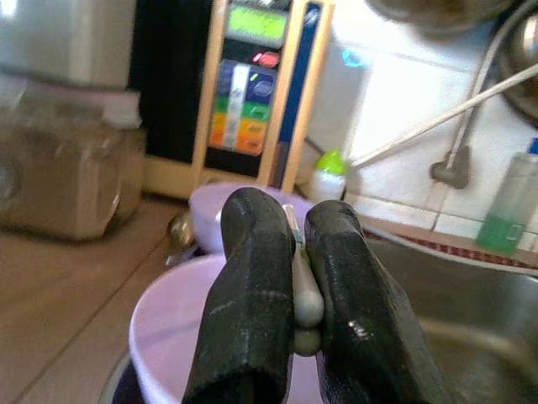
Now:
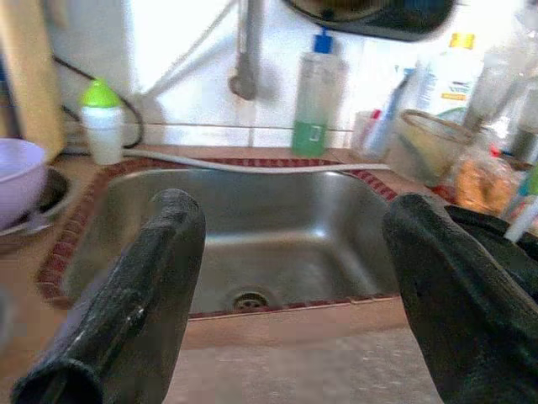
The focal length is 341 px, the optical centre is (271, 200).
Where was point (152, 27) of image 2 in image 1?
[377, 110]
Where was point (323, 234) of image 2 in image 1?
[507, 342]
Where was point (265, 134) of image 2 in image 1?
[450, 221]
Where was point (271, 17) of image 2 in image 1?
[488, 115]
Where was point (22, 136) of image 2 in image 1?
[278, 190]
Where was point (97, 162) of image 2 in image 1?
hidden
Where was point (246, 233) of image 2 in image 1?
[420, 319]
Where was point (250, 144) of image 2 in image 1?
[432, 227]
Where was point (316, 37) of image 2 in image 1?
[535, 140]
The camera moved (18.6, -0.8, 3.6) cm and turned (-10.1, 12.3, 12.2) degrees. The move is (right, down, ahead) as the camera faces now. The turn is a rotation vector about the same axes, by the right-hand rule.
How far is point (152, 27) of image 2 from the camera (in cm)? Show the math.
Match in image 1: (377, 110)
Lens distortion: small
With the camera's turn undone = (377, 110) rotated by (10.1, -12.3, -12.2) degrees = (277, 33)
Disparity in x = 277 − 152 = 125 px
Pixels from centre = 277 − 271 = 6 px
Depth = (focal length × move right − pixels from centre × move ahead) ÷ disparity = (341 × 18.6 − 6 × 3.6) ÷ 125 = (6342.6 − 21.6) ÷ 125 = 6321 ÷ 125 = 50.6 cm
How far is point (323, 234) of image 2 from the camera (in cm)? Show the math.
Match in image 1: (507, 342)
Lens distortion: small
With the camera's turn undone = (507, 342) rotated by (10.1, -12.3, -12.2) degrees = (419, 227)
Disparity in x = 419 − 323 = 96 px
Pixels from centre = 419 − 271 = 148 px
Depth = (focal length × move right − pixels from centre × move ahead) ÷ disparity = (341 × 18.6 − 148 × 3.6) ÷ 96 = (6342.6 − 532.8) ÷ 96 = 5809.8 ÷ 96 = 60.5 cm
